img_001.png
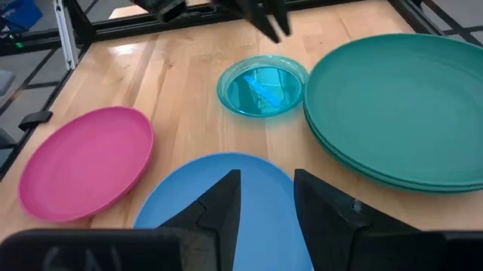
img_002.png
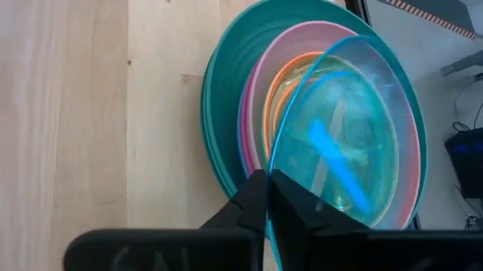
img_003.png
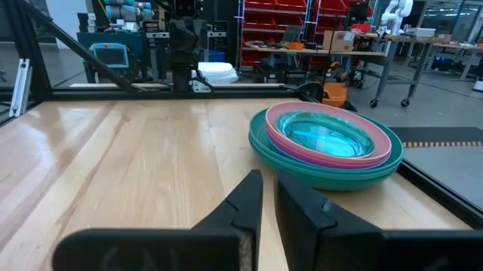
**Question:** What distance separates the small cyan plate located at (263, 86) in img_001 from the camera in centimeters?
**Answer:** 42.3

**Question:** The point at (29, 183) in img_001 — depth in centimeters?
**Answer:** 34.4

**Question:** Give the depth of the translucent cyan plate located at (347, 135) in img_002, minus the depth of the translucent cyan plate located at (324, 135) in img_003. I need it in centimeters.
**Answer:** -21.1

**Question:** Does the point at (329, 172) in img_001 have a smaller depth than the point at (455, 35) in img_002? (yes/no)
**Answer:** yes

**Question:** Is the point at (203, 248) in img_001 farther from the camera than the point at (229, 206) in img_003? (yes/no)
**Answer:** no

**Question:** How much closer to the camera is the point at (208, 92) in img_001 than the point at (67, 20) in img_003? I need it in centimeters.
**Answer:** 240.5

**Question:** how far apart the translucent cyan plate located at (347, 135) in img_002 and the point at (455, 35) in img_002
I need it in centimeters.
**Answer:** 343.5

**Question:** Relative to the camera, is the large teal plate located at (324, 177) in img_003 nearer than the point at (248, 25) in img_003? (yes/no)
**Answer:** yes

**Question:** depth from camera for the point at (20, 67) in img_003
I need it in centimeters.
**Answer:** 58.4

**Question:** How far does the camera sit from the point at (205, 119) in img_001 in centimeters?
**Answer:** 39.6

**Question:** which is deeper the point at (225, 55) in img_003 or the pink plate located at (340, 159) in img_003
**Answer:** point at (225, 55) in img_003

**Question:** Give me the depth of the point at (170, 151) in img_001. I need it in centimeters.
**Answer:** 36.8

